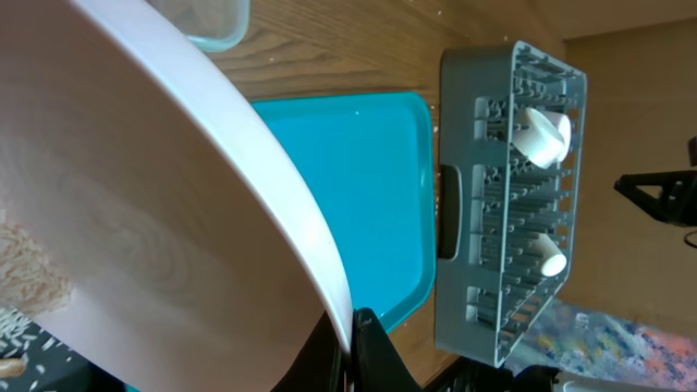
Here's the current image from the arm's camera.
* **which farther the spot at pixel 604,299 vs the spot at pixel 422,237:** the spot at pixel 604,299
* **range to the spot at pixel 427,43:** 49 cm
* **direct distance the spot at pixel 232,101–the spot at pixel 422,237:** 49 cm
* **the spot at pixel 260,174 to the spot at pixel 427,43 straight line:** 49 cm
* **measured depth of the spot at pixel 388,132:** 44 cm
